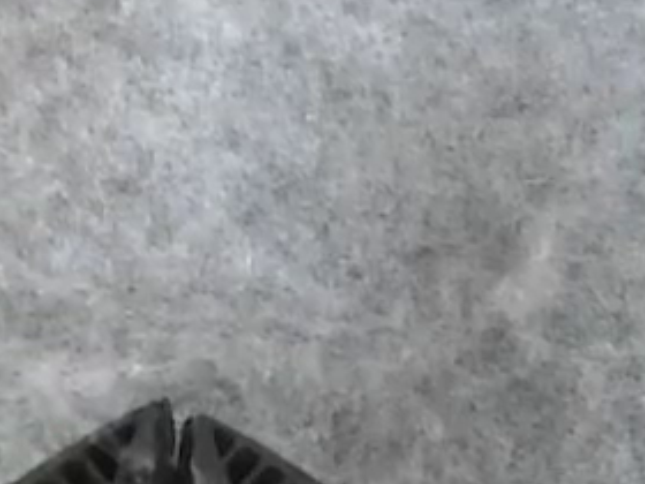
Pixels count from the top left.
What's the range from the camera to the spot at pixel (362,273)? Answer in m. 0.159 m
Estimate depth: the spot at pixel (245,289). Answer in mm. 152 mm
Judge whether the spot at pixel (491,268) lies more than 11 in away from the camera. no
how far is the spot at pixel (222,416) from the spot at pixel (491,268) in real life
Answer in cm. 5.0 cm
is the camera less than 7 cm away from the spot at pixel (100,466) no
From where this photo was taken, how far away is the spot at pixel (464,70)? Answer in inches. 6.7 in
